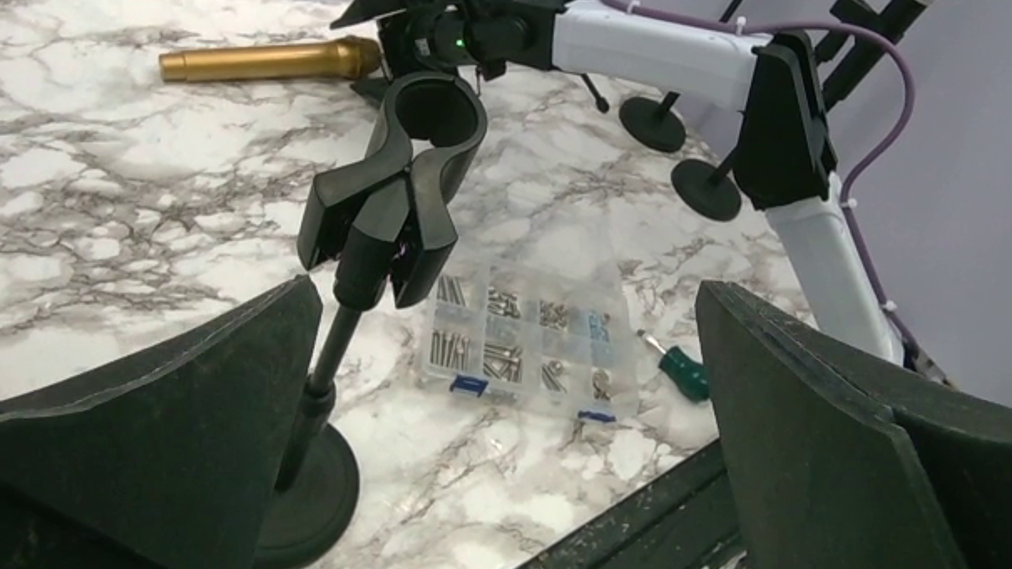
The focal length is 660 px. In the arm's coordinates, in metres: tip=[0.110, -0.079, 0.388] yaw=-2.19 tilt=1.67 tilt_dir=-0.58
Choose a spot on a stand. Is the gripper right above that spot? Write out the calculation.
Stand: pixel (377, 215)
Where the gripper would land: below the image
Offset right in the image ~ -0.029 m
Offset up in the image ~ 0.070 m
Image right, in the arm's axes = (cos(yaw), sin(yaw)) = (cos(-2.19), sin(-2.19)) = (-0.580, -0.814)
Image up, in the arm's axes = (-sin(yaw), cos(yaw)) = (0.814, -0.580)
Move = offset right * image right + offset up * image up = -0.029 * (-0.580, -0.814) + 0.070 * (0.814, -0.580) = (0.074, -0.017) m
New position = tip + move = (0.110, -0.079) + (0.074, -0.017) = (0.184, -0.096) m
Length of the move = sqrt(0.074**2 + (-0.017)**2) = 0.076 m
Lined up (within 0.02 m)? 0.076 >= 0.02, so no
